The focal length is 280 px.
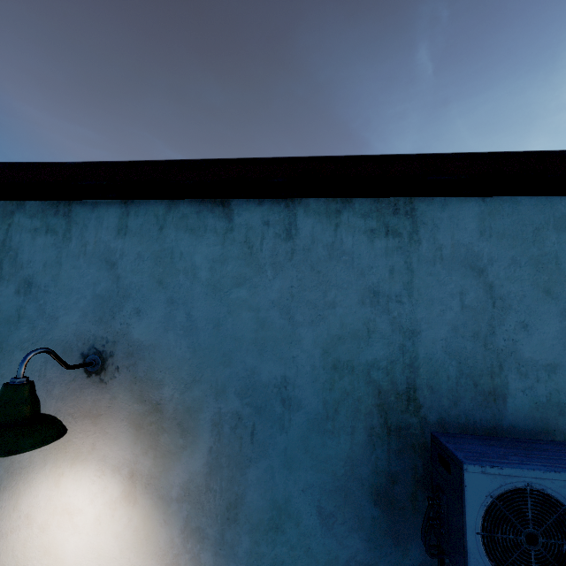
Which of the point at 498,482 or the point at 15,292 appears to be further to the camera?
the point at 15,292

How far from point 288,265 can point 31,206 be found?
6.78 ft

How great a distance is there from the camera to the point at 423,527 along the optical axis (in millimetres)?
1555

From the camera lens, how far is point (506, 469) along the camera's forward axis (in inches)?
49.8

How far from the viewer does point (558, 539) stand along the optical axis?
1.29 m

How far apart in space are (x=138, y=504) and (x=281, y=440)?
101 cm

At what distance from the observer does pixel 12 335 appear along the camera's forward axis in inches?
81.3

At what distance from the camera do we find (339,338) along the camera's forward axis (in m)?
1.82

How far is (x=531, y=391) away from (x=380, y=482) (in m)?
1.04

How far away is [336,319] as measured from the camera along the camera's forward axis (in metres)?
1.84

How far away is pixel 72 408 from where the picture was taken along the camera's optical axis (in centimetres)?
195

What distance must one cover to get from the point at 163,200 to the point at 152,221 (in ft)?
0.58

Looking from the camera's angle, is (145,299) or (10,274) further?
(10,274)

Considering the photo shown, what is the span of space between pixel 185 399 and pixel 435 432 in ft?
5.08

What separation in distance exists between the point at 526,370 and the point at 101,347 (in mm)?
2742

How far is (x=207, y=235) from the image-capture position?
2.01 m

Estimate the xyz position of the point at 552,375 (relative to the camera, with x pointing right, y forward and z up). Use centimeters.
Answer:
(159, 167, -55)

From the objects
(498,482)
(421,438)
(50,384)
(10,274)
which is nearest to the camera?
(498,482)

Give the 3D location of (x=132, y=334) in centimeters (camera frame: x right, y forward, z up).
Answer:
(-105, 197, -36)

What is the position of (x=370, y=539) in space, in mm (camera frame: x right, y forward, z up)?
(513, 1651, -1499)

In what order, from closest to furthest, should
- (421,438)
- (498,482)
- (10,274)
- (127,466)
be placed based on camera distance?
(498,482)
(421,438)
(127,466)
(10,274)

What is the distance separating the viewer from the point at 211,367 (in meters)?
1.88

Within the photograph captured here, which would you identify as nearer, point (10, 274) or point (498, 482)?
point (498, 482)
